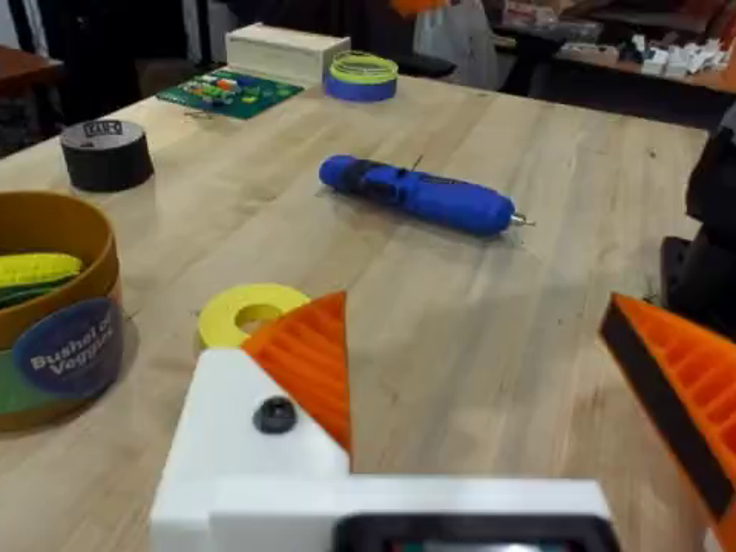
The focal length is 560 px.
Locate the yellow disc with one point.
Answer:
[250, 313]

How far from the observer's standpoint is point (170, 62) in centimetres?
218.1

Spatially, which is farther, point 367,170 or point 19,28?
point 19,28

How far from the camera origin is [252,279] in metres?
0.472

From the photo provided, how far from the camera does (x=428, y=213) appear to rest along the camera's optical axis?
0.558 m

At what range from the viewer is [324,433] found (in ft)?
0.435

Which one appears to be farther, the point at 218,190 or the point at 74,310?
the point at 218,190

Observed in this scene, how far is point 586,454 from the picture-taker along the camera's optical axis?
1.160 feet

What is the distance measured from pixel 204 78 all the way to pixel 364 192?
445 mm

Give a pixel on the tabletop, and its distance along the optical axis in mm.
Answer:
[549, 324], 455 mm

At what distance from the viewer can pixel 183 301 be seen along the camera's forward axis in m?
0.442

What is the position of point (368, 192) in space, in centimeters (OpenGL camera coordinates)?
(0.0, 8.7, -58.1)

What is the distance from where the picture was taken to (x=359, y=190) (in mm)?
585

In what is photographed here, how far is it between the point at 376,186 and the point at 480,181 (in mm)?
153

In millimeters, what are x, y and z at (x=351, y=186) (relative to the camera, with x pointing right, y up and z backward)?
(-17, 94, -589)

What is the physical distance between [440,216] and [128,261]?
294mm

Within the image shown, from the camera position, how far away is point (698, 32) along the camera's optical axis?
1.614m

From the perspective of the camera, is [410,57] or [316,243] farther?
[410,57]

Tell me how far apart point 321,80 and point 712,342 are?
2.697ft
